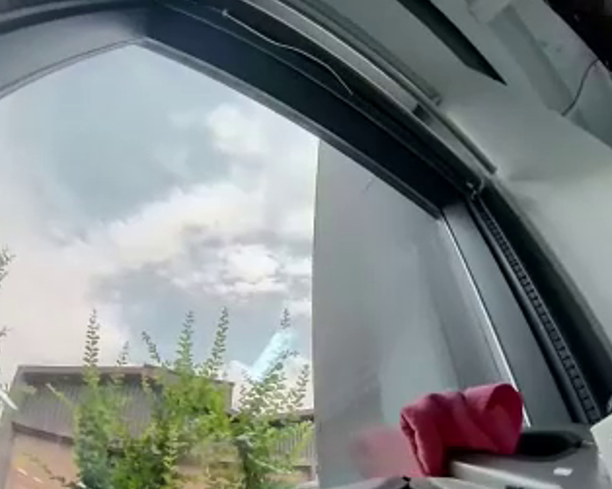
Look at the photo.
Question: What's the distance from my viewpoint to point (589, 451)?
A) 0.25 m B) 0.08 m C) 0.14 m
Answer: B

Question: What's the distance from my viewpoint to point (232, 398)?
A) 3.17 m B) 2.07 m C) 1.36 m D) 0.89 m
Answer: B

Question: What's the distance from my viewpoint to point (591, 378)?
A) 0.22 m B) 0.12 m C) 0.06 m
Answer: A

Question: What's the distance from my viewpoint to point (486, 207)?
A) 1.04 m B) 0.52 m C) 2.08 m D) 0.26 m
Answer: B

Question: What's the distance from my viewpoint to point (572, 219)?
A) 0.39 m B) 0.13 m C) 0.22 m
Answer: A

